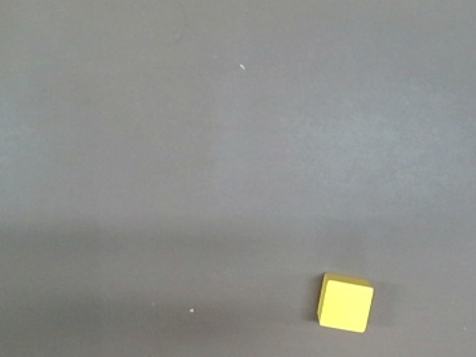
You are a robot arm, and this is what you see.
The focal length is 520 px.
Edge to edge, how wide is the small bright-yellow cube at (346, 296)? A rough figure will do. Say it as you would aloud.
Two inches.
